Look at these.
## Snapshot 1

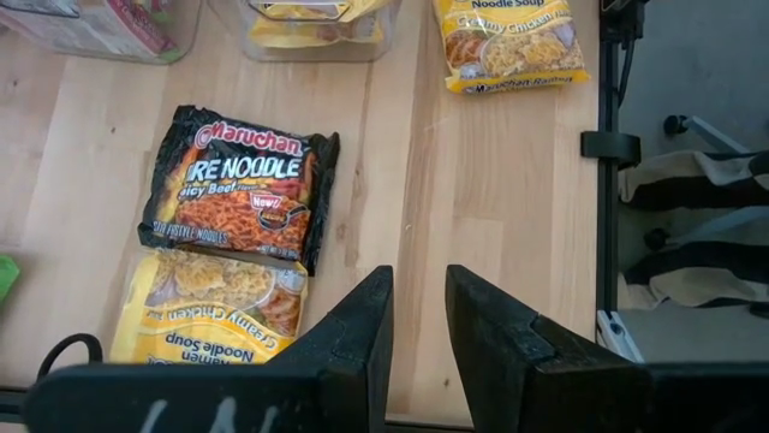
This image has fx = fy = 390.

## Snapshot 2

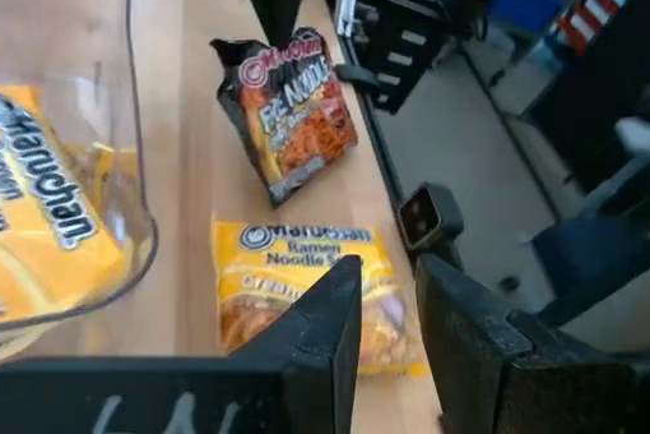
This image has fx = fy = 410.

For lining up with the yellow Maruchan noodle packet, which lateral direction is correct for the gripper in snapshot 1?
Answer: right
